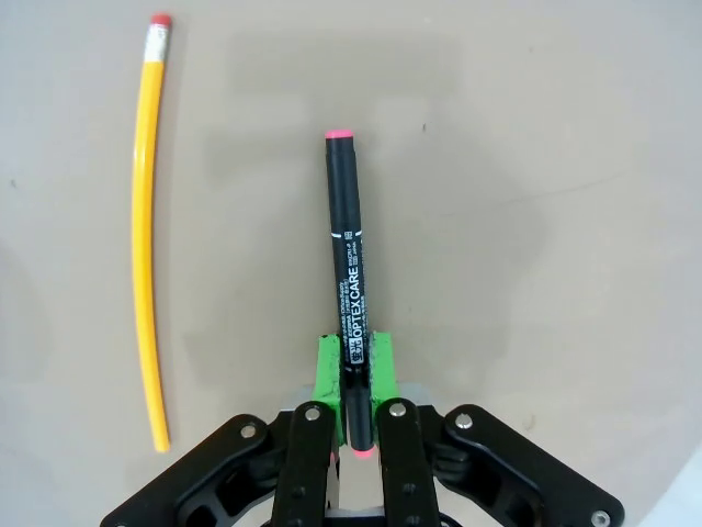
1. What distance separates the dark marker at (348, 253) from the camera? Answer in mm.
About 129 millimeters.
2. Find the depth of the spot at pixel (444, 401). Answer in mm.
About 171 millimeters.
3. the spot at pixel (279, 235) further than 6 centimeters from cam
Yep.
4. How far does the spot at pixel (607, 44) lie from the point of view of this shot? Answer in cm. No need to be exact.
About 12 centimeters.
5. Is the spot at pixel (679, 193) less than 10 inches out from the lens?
Yep.
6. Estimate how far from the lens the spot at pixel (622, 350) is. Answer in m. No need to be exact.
About 0.17 meters.
